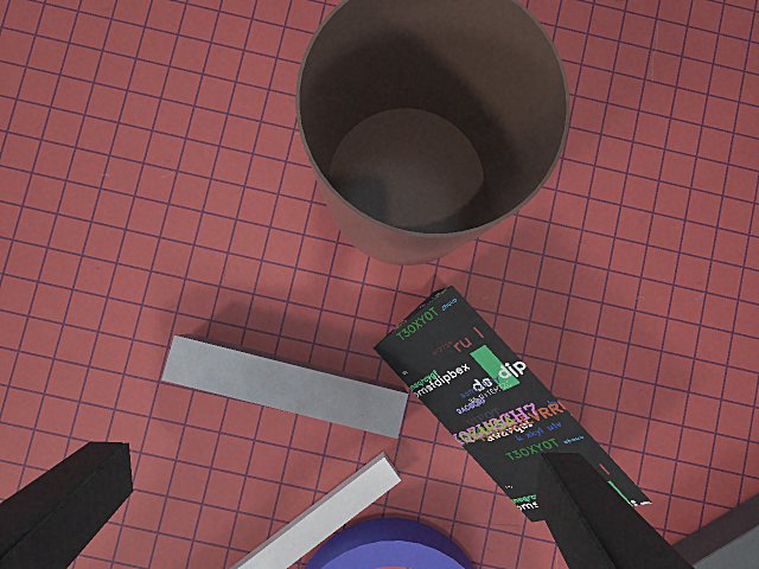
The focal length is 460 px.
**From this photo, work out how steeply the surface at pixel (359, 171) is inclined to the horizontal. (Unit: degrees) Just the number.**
0

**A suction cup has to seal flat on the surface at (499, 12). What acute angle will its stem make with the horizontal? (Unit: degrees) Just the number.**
0

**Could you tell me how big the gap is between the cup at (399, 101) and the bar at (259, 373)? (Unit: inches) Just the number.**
2.3

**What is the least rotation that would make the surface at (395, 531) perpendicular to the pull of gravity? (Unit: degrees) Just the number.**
90

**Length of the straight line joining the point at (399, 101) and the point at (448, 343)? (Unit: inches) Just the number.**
4.9

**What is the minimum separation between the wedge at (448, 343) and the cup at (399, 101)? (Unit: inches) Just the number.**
0.6

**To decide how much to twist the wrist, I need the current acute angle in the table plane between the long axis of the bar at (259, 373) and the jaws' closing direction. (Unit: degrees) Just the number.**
13

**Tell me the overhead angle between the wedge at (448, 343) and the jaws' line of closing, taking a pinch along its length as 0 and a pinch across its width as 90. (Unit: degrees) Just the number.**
46

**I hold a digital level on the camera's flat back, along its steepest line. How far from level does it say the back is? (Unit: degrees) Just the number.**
4

